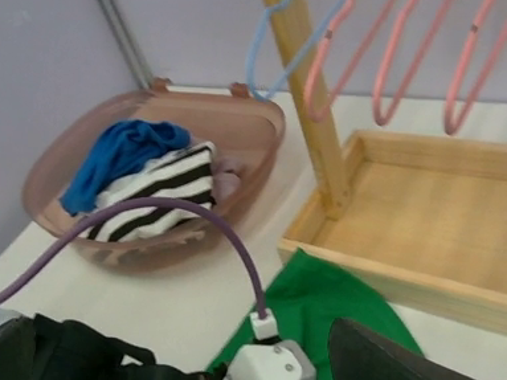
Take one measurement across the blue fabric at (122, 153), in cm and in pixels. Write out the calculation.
Physical span ≈ 19.9 cm
Edge pixels: (64, 194), (167, 123)
Apparent span = √((167 - 64)² + (194 - 123)²) = 125 px
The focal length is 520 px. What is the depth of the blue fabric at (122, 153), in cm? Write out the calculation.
Distance from the camera = focal length · physical span / apparent span = 520 · 19.9 / 125 = 82.8 cm
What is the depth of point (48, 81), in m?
0.988
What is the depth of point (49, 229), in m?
0.751
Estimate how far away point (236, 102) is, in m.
0.813
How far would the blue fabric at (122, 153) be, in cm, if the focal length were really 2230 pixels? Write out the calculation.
Distance from the camera = focal length · physical span / apparent span = 2230 · 19.9 / 125 = 355.0 cm
